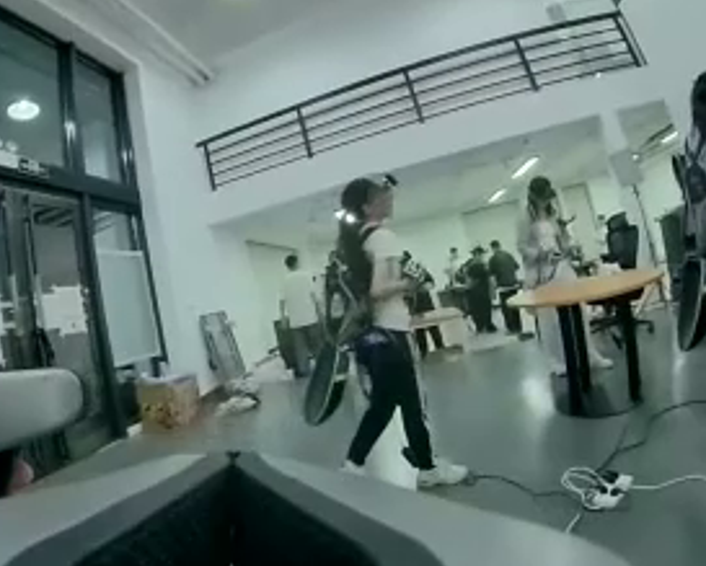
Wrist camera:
The picture puts pixel (541, 112) at a depth of 4.69 metres.
The hall at (386, 306) lies at roughly 1.86 metres from the camera.
The extra depth of pixel (117, 228) over pixel (285, 445) is 1.06 metres.
The depth offset of pixel (546, 326) relative to pixel (394, 376) is 1.51 metres.
